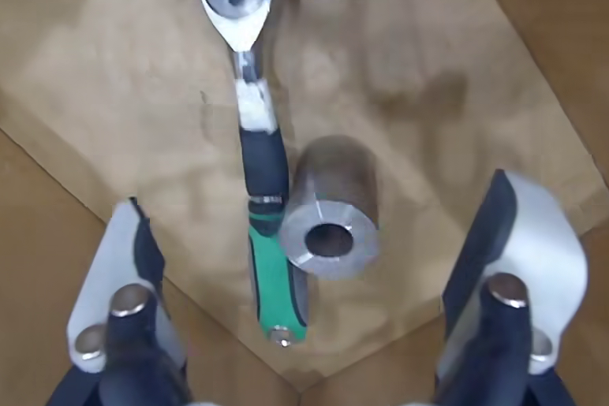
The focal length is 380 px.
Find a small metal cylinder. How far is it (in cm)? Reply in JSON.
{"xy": [330, 220], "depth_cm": 14.7}
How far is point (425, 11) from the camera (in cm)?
16.1
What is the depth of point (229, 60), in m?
0.170
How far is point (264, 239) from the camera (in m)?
0.185
